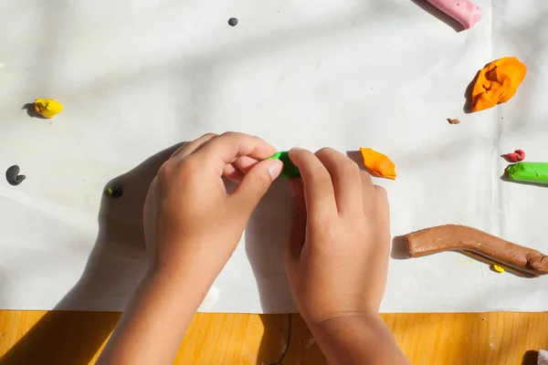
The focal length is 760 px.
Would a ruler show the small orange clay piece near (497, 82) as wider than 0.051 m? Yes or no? no
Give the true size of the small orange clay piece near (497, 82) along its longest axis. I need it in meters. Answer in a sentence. The estimate for the length of the small orange clay piece near (497, 82) is 0.040 m.
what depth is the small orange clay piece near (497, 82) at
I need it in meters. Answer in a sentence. From the lens, the small orange clay piece near (497, 82) is about 0.468 m away.
